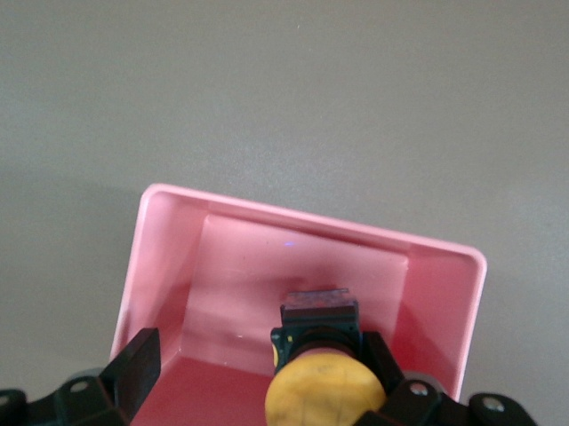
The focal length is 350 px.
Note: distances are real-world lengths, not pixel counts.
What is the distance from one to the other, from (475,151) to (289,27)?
136 mm

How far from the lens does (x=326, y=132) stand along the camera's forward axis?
209mm

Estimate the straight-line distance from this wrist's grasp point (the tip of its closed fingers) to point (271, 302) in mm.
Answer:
45

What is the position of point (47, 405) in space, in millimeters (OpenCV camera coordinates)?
(-73, 58, 104)

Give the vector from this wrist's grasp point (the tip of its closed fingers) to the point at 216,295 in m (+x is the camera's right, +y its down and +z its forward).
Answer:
(-0.032, -0.010, 0.046)

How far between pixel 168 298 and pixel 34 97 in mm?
159

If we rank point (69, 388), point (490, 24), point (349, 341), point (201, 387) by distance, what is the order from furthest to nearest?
point (490, 24)
point (201, 387)
point (349, 341)
point (69, 388)

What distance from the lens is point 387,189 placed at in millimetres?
207

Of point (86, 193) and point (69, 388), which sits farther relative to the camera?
point (86, 193)

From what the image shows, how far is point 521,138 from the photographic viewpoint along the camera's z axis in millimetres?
205

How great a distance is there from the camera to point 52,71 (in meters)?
0.217

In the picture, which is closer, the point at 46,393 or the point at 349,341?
the point at 349,341

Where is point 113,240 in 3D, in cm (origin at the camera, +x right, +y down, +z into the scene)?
(-10.9, 1.6, 21.4)

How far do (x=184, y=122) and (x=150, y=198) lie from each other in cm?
9.0

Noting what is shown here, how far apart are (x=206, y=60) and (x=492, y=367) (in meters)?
0.256

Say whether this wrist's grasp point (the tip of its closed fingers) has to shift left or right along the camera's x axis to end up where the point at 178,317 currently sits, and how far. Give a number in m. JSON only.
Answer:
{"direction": "left", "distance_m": 0.053}

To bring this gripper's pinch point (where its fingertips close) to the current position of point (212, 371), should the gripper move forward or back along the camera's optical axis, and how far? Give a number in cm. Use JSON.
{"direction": "forward", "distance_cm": 3.7}

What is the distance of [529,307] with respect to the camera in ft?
0.668

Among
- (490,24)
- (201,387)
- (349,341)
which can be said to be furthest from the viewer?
(490,24)

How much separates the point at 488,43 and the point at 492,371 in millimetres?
198

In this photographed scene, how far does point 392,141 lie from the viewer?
0.681 ft

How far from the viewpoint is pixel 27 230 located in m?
0.217

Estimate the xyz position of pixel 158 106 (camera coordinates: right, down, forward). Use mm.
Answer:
(-80, -68, 214)

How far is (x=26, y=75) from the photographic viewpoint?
21.8 cm

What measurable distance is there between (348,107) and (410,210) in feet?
0.238

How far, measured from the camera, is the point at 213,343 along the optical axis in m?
0.209
